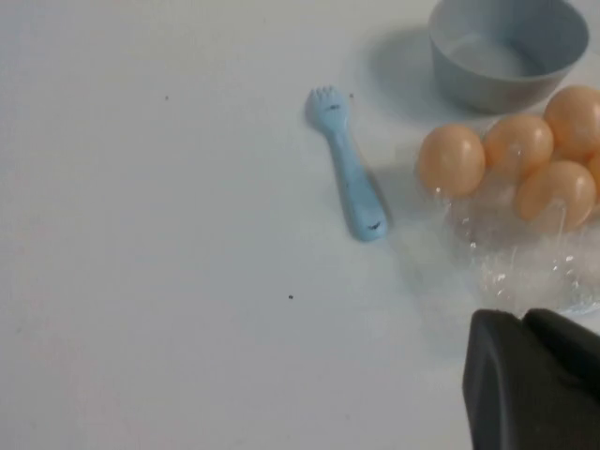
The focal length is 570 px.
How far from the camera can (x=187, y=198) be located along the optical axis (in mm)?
431

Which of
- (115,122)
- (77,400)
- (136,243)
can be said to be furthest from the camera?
(115,122)

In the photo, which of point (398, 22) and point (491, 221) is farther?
point (398, 22)

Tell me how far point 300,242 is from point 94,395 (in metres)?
0.163

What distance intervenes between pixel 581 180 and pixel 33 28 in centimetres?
52.7

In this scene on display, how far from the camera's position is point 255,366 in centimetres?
35.2

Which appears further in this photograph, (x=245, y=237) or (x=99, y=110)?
(x=99, y=110)

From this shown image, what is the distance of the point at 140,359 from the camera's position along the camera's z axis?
1.187 ft

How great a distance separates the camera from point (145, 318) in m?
0.378

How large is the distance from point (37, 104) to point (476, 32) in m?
0.390

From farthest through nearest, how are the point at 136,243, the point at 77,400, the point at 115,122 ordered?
1. the point at 115,122
2. the point at 136,243
3. the point at 77,400

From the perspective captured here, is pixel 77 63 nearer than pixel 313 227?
No

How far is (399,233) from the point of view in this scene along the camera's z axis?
15.43 inches

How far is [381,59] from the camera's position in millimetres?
501

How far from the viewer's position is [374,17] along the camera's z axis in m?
0.539

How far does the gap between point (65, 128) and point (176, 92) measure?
9.9cm

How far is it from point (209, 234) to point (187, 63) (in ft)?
0.648

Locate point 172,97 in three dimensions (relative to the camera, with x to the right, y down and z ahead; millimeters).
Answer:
(-113, -116, 499)

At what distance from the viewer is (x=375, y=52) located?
19.98 inches

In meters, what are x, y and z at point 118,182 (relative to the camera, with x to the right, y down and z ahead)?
(-0.143, -0.038, 0.447)

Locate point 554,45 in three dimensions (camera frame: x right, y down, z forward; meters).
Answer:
(0.202, -0.148, 0.460)

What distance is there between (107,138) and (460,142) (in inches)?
11.28

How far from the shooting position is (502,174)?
378mm
